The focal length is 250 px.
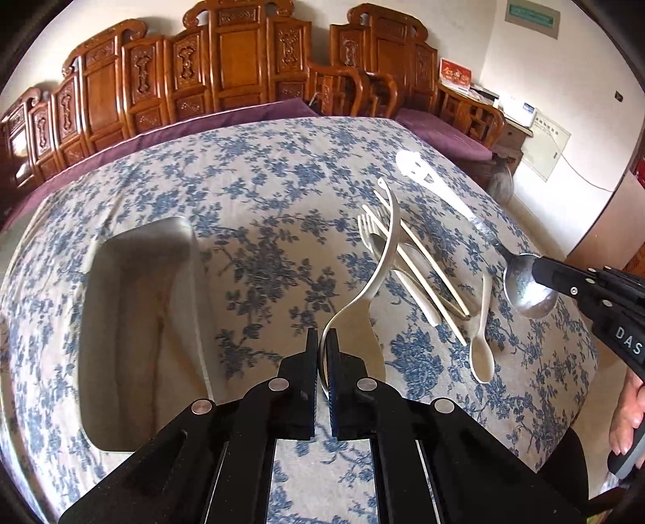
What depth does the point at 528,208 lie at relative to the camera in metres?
1.26

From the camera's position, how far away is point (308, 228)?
0.29 meters

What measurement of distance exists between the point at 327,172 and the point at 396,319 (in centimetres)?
26.1

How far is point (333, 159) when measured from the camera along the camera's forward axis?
40.8 cm

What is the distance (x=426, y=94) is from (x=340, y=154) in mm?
1275

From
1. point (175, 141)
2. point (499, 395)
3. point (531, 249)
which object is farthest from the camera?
point (175, 141)

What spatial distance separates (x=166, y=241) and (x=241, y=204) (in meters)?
0.12

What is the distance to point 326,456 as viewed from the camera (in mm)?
152

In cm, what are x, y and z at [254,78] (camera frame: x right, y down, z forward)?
(-31.4, -90.9, 85.2)

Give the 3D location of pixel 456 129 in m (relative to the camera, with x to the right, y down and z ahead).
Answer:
(0.713, -0.770, 1.010)

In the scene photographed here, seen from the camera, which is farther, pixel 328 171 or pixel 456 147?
pixel 456 147

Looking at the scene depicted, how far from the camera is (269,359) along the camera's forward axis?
196 mm

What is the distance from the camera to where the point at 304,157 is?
15.85 inches

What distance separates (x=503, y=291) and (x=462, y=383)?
0.15 m

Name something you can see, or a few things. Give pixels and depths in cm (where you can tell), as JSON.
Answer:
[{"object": "fork", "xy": [369, 228]}, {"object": "large cream plastic spoon", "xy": [363, 293]}, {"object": "small cream spoon", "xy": [481, 346], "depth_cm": 21.1}]

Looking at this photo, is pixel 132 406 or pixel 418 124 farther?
pixel 418 124

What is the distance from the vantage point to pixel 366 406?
0.230 feet

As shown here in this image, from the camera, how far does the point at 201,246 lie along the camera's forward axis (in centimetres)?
26.2
